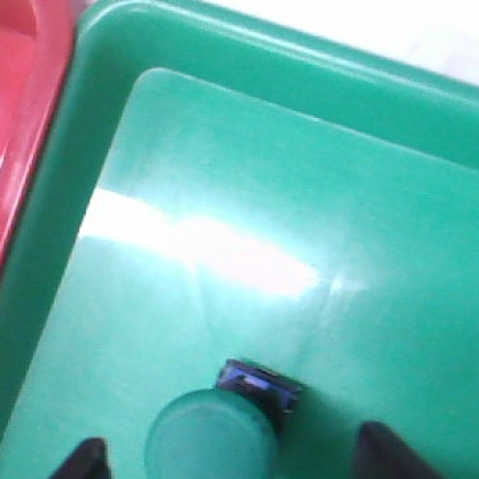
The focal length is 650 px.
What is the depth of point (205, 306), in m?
0.260
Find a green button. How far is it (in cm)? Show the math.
Location: (211, 450)
Opposite edges: (146, 457), (275, 457)
Span in pixels = 275 − 146 = 129 px
Physical span ≈ 3.7 cm
Distance from the camera = focal length × physical span / span in pixels = 650 × 3.7 / 129 = 18.6 cm
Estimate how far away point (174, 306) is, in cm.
26.2
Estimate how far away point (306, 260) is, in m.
0.253
